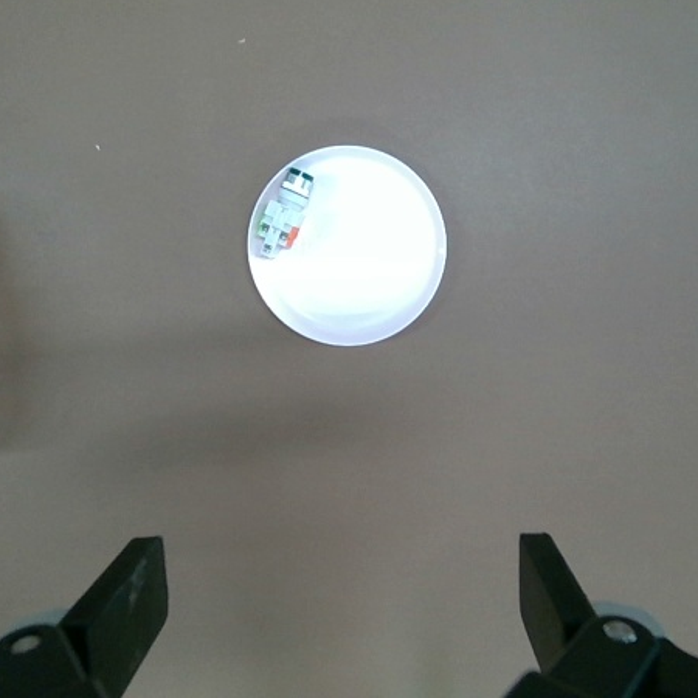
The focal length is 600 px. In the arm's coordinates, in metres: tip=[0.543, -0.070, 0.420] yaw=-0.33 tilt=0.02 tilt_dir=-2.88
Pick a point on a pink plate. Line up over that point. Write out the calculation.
Pink plate: pixel (379, 287)
Going straight down, the gripper lands at: (375, 335)
Gap right in the picture ≈ 0.005 m
Gap up in the picture ≈ 0.044 m
Picture right, in the arm's axes = (cos(yaw), sin(yaw)) = (cos(-0.33), sin(-0.33)) = (0.946, -0.324)
Picture up, in the arm's axes = (-sin(yaw), cos(yaw)) = (0.324, 0.946)
Move = gap right × picture right + gap up × picture up = 0.005 × (0.946, -0.324) + 0.044 × (0.324, 0.946) = (0.019, 0.040) m
New position = tip + move = (0.543, -0.070) + (0.019, 0.040) = (0.562, -0.030) m
Distance to move = √(0.019² + 0.040²) = 0.044 m
Lined up already (within 0.02 m)? 0.044 ≥ 0.02, so no
